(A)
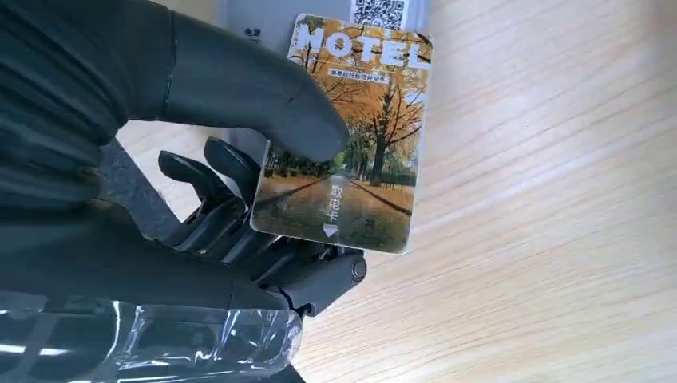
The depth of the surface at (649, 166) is 18.4 cm.
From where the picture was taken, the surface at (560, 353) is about 24.6 cm away.
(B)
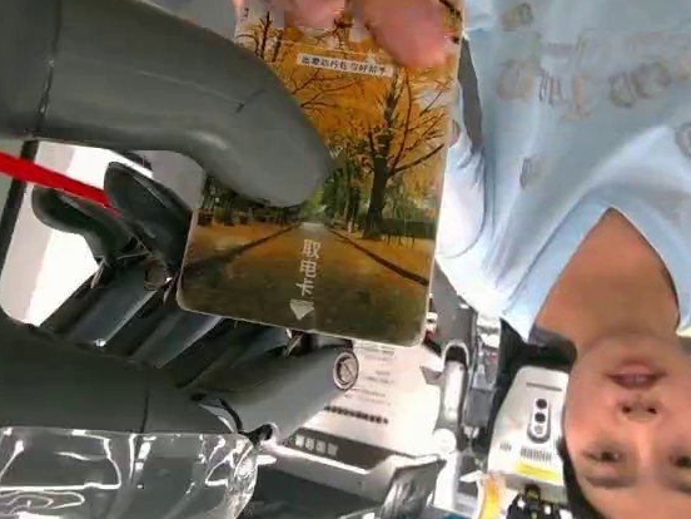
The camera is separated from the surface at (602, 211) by 61.0 cm.
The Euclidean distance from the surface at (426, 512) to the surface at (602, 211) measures 522.4 cm.
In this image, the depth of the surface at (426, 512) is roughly 520.0 cm.
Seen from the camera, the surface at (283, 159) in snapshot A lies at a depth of 12.5 cm.
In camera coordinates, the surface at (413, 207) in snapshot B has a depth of 12.3 cm.
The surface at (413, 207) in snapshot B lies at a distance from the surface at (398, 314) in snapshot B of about 2.4 cm.
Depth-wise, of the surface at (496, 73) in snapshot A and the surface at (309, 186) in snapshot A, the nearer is the surface at (309, 186) in snapshot A.
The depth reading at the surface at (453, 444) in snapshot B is 183.0 cm.
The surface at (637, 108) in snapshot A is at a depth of 17.1 cm.
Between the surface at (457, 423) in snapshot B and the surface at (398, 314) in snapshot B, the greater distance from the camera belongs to the surface at (457, 423) in snapshot B.
